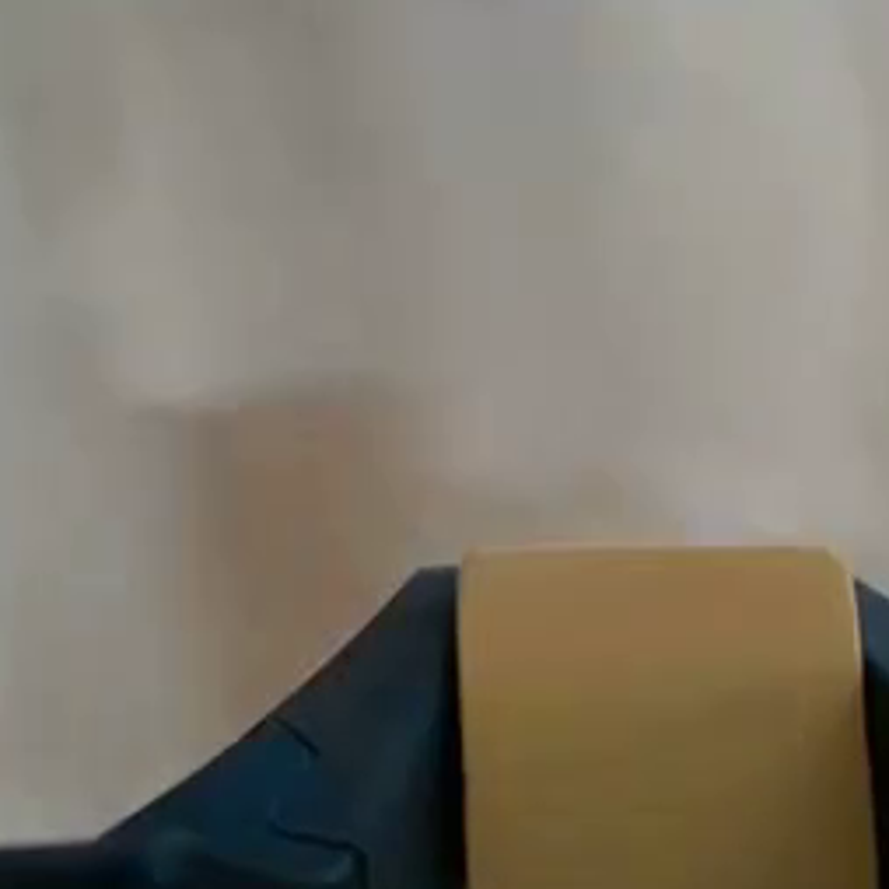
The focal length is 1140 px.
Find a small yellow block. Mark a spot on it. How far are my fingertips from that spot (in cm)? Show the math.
Where the fingertips would meet: at (650, 618), depth ≈ 10.9 cm
Small yellow block: at (670, 810), depth ≈ 8.1 cm
Ahead = object depth - fingertip depth = 8.1 - 10.9 = -2.8 cm
Right of the fingertips ≈ -0.1 cm
Down from the fingertips ≈ 0.9 cm
Distance = sqrt(ahead^2 + right^2 + down^2) = sqrt((-2.8)^2 + (-0.1)^2 + 0.9^2) = 2.9 cm
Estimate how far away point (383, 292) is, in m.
0.179
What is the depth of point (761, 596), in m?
0.085
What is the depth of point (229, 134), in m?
0.176
